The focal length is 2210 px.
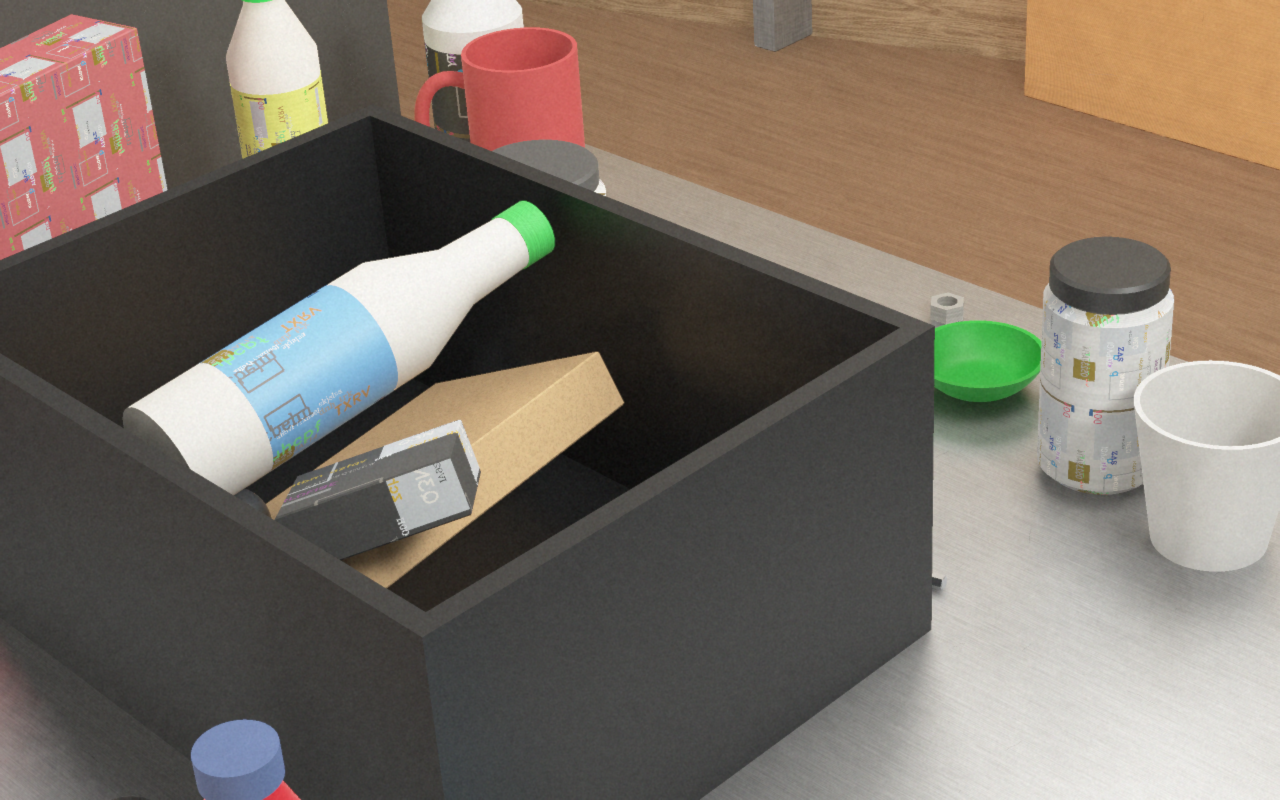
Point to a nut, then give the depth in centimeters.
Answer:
(947,308), 132.8 centimeters

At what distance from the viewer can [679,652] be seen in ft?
3.07

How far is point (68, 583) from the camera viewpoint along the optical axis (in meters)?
1.05

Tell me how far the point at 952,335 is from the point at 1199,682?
1.041 feet

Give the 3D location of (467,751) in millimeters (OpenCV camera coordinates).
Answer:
(-67, 136, 857)

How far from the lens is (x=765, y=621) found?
0.97 m

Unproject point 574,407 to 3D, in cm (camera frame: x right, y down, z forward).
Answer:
(-3.3, 0.4, 110.4)

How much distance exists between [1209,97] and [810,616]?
258.1 centimetres

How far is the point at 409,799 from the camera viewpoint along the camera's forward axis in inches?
34.59

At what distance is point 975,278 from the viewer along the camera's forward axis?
10.249ft

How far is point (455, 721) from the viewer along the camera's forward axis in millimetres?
845

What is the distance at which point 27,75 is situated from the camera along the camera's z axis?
4.209 ft

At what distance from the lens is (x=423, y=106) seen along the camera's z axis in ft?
4.84

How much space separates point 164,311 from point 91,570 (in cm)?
19.8

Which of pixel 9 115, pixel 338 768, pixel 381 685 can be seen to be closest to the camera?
pixel 381 685

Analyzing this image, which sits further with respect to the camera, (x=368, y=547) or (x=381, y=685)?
(x=368, y=547)

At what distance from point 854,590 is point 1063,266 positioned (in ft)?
0.73

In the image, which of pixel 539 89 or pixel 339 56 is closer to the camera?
pixel 539 89

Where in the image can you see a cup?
(1205, 482)
